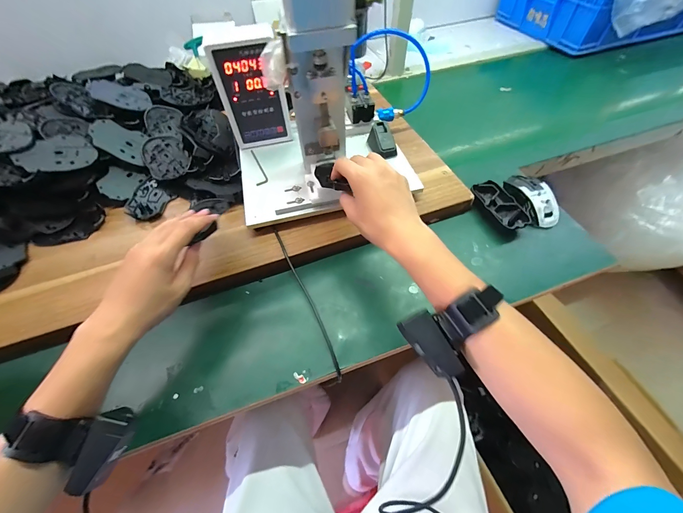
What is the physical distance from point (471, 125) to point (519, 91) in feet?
0.569

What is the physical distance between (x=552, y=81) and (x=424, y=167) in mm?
771

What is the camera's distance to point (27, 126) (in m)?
0.504

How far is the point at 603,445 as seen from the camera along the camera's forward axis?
0.693 ft

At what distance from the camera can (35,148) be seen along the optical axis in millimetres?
490

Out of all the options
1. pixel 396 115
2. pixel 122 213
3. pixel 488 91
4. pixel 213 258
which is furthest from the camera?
pixel 488 91

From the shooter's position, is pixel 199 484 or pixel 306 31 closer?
pixel 306 31

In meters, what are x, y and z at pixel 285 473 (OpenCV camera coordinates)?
(-0.086, 0.332, 0.443)

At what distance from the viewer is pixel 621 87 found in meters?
0.868

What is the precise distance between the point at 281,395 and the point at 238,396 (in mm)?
63

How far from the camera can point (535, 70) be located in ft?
3.180

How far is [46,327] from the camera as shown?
41.0 centimetres

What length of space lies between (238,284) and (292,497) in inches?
12.74

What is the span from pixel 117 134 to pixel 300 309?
0.480 meters

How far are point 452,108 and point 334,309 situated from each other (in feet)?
3.351

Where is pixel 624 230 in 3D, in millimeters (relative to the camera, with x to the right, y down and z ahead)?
(838, -78, 858)

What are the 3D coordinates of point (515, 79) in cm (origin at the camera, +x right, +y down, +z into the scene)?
(60.4, -61.4, 100.6)

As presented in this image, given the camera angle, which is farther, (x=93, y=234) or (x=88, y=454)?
(x=93, y=234)

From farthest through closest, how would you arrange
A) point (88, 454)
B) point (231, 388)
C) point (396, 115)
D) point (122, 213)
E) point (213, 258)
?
point (396, 115), point (122, 213), point (213, 258), point (231, 388), point (88, 454)

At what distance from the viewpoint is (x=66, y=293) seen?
43.1 cm

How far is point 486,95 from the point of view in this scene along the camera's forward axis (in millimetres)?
1054

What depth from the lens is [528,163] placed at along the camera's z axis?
600 millimetres
